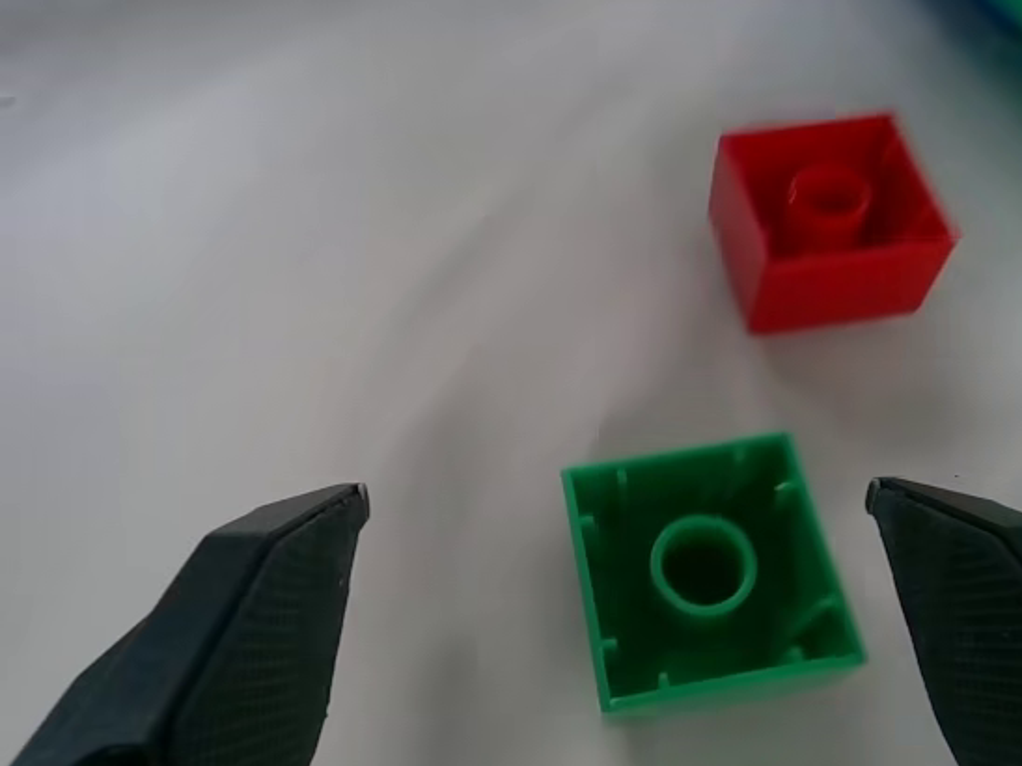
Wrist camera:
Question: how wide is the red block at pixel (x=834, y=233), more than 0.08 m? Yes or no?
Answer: No

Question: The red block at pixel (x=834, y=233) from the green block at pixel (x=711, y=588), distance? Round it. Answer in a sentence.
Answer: As the crow flies, the red block at pixel (x=834, y=233) to the green block at pixel (x=711, y=588) is 8 cm.

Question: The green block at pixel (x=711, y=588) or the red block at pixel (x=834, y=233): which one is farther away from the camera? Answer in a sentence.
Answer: Of the two, the green block at pixel (x=711, y=588) and the red block at pixel (x=834, y=233), the farther is the red block.

